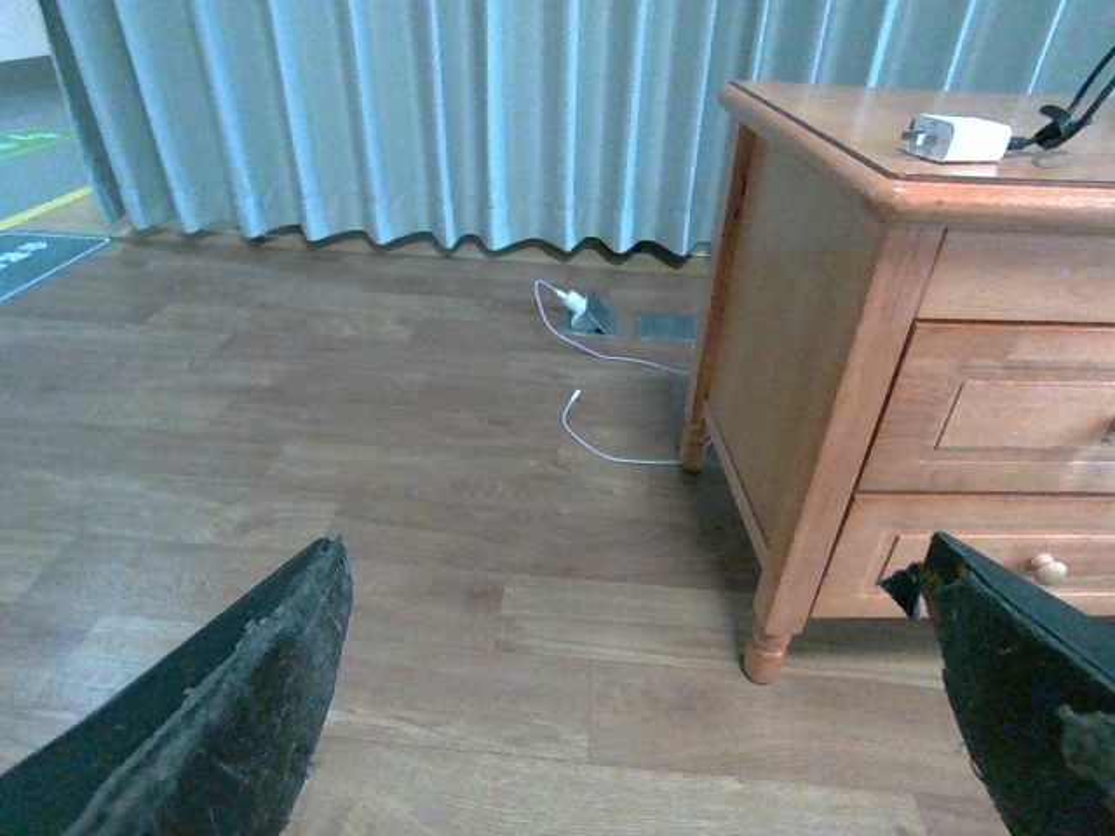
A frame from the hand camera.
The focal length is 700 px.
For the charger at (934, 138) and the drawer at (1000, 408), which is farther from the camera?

the drawer

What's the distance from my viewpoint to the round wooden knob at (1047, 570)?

approx. 58.5 cm

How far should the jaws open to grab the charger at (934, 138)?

approx. 2.6 cm

